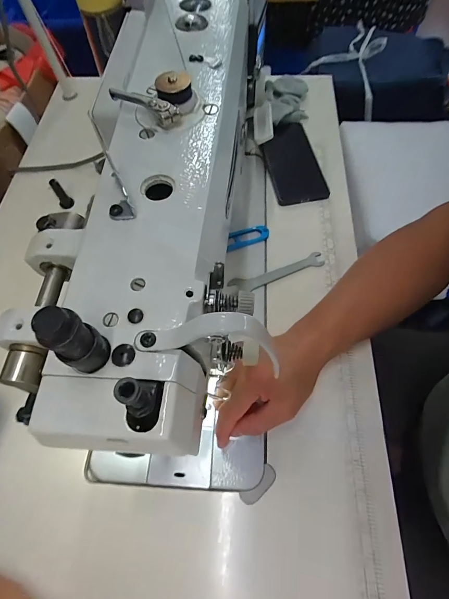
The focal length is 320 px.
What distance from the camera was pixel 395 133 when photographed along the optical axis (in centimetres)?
75.3

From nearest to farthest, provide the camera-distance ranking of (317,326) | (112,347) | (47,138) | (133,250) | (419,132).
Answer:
(112,347), (133,250), (317,326), (47,138), (419,132)

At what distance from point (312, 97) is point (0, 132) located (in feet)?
2.27

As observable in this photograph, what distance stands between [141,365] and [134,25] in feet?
1.30

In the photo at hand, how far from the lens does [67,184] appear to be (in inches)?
20.38

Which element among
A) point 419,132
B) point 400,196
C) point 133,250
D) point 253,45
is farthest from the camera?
point 400,196

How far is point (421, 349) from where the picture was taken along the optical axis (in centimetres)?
56.0

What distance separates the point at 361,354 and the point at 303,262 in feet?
0.45

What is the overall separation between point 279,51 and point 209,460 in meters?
0.89

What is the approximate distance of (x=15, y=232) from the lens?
0.44 meters

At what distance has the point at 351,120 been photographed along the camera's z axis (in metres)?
0.71

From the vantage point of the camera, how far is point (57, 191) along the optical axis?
0.48 meters

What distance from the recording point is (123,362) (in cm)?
15.4

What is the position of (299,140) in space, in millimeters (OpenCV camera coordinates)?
(124, -261, 534)

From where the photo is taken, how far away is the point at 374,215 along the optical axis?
992 millimetres

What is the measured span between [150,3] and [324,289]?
14.24 inches

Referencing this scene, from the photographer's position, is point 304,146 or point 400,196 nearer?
point 304,146

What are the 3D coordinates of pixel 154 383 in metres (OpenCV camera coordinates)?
(-0.032, 0.039, 0.150)

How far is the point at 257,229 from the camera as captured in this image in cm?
45.2

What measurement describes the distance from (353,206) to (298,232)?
54.5cm

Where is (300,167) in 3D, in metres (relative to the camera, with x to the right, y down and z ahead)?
(0.119, -0.206, 0.509)

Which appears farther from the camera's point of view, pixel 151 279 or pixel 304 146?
pixel 304 146

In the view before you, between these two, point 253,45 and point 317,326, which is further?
point 253,45
